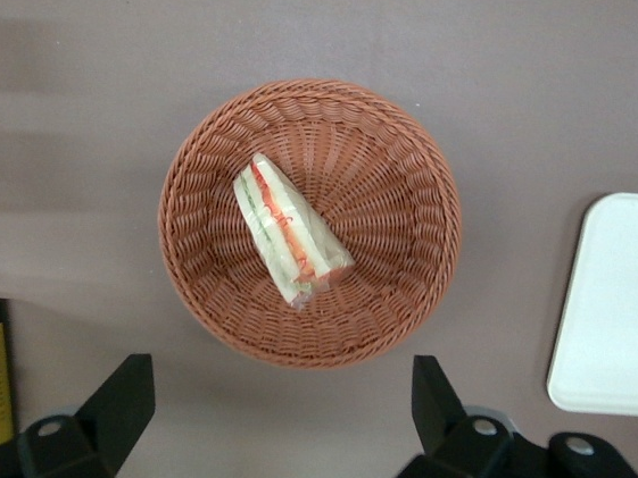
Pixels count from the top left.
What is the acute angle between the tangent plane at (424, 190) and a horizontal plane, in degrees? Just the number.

64

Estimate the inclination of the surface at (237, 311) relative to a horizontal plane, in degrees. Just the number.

57

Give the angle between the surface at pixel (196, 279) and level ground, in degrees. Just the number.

62

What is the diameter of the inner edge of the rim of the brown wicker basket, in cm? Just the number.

27.4

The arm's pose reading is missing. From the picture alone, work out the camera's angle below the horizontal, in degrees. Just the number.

73

